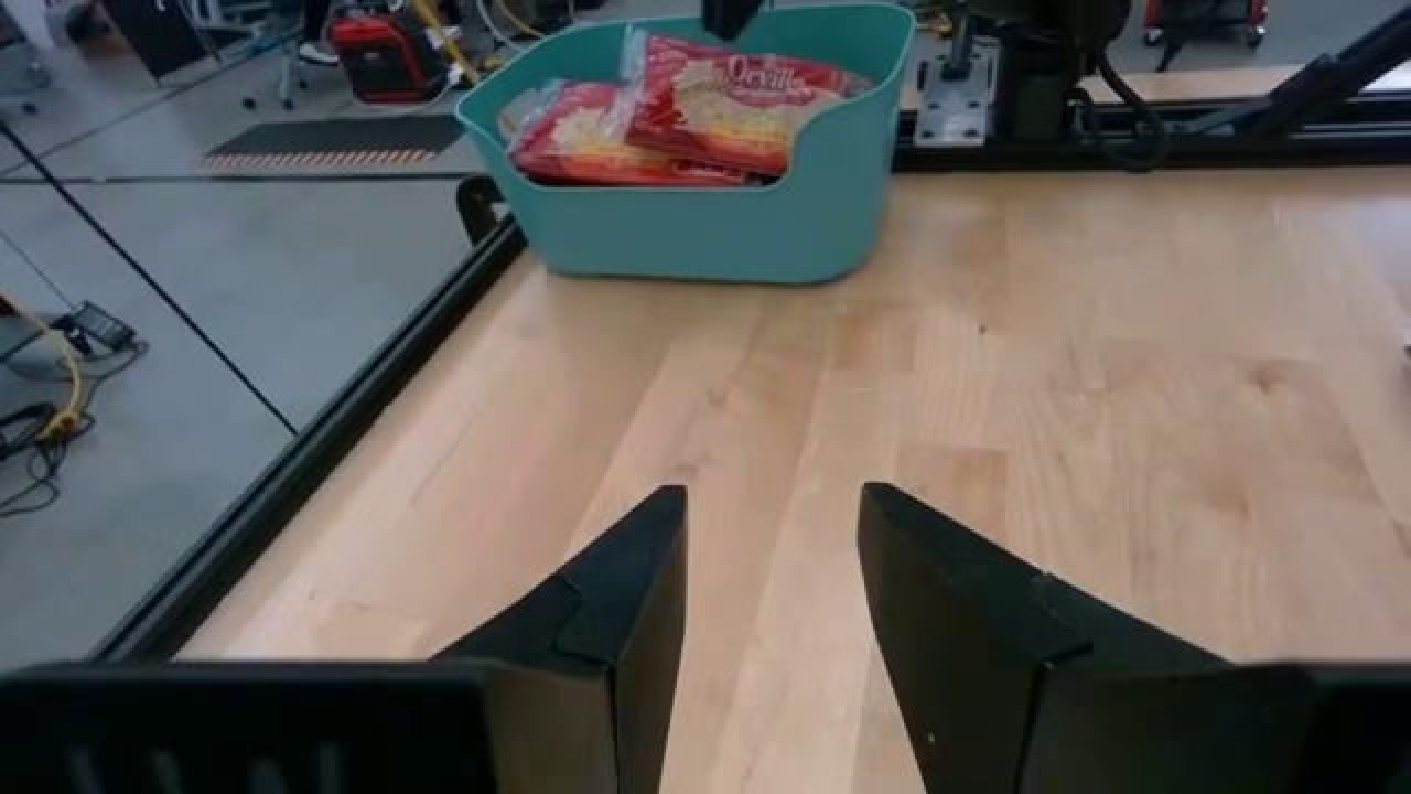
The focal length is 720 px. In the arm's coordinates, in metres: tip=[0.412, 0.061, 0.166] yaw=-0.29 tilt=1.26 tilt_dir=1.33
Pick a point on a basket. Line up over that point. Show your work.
Basket: pixel (706, 221)
Going straight down, the gripper lands: below the image
Offset right in the image ≈ -0.029 m
Offset up in the image ≈ 0.325 m
Image right, in the arm's axes = (cos(yaw), sin(yaw)) = (cos(-0.29), sin(-0.29)) = (0.958, -0.286)
Image up, in the arm's axes = (-sin(yaw), cos(yaw)) = (0.286, 0.958)
Move = offset right · image right + offset up · image up = -0.029 · (0.958, -0.286) + 0.325 · (0.286, 0.958) = (0.065, 0.320) m
New position = tip + move = (0.412, 0.061) + (0.065, 0.320) = (0.477, 0.381) m
Length of the move = √(0.065² + 0.320²) = 0.327 m
Lined up to begin with (within 0.02 m)? 0.327 ≥ 0.02, so no
